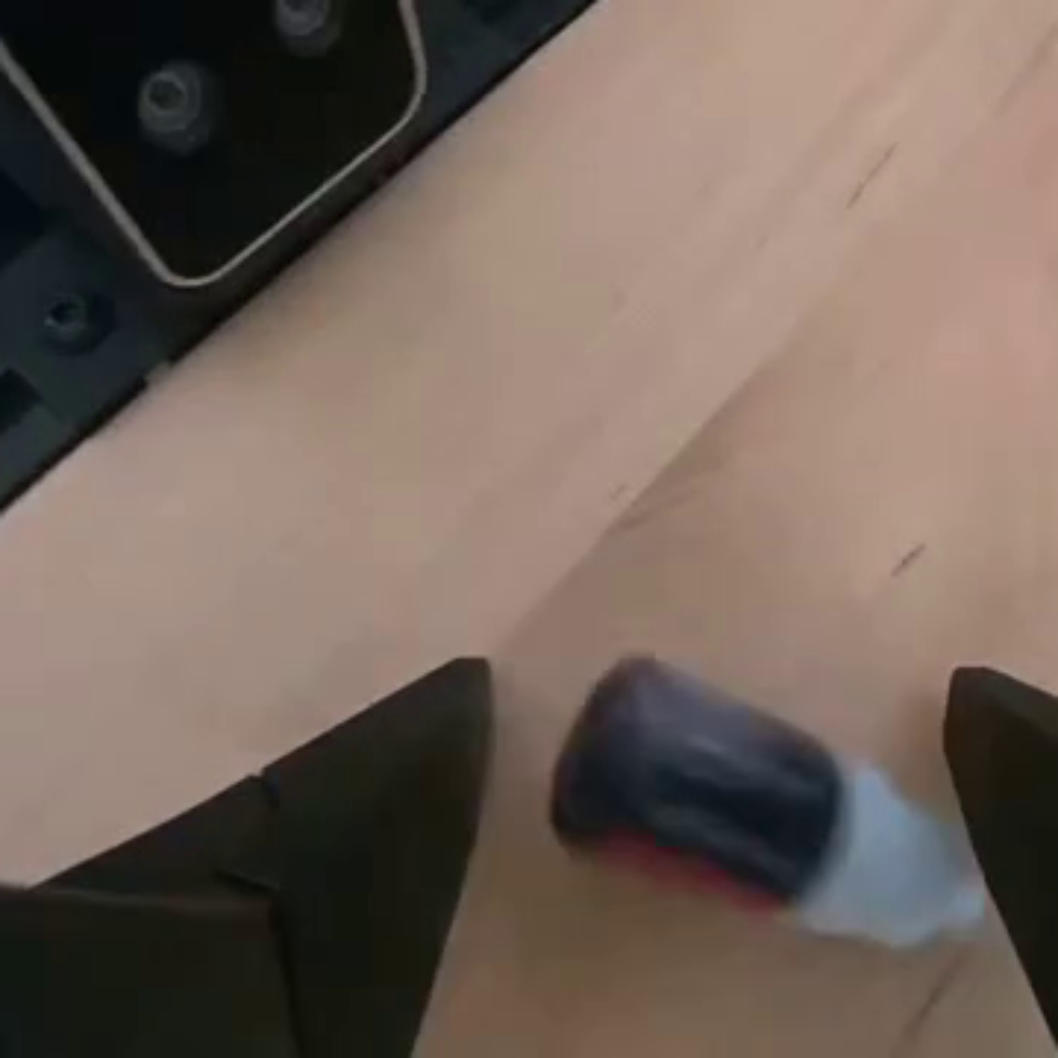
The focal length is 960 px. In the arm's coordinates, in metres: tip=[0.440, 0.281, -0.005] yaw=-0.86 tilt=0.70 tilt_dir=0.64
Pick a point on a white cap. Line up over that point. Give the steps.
White cap: at (891, 868)
Where the gripper would land: (741, 696)
Gap right in the image ≈ 0.016 m
Gap up in the image ≈ -0.019 m
Image right, in the arm's axes = (cos(yaw), sin(yaw)) = (cos(-0.86), sin(-0.86)) = (0.652, -0.758)
Image up, in the arm's axes = (-sin(yaw), cos(yaw)) = (0.758, 0.652)
Move = gap right × image right + gap up × image up = 0.016 × (0.652, -0.758) + (-0.019) × (0.758, 0.652) = (-0.004, -0.025) m
Target = tip + move = (0.440, 0.281) + (-0.004, -0.025) = (0.436, 0.256) m
Distance to move = √((-0.004)² + (-0.025)²) = 0.025 m
Already lined up (within 0.02 m)? 0.025 ≥ 0.02, so no
